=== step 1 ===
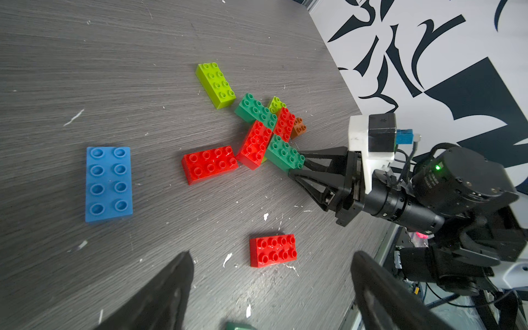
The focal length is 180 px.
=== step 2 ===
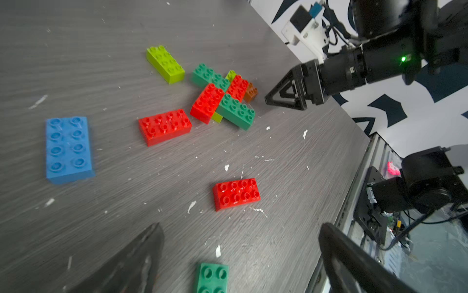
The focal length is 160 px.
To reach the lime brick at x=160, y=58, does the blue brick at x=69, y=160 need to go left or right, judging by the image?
Right
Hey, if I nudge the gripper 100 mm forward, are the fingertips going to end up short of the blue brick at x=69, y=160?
No
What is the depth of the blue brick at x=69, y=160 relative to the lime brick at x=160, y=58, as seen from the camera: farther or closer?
Closer
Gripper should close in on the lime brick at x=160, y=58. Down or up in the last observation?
Up
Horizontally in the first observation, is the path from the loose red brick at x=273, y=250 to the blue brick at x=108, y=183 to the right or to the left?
Left
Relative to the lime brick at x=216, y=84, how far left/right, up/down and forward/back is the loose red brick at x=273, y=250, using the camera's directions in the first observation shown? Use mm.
Right: 86 mm; down: 220 mm; back: 40 mm
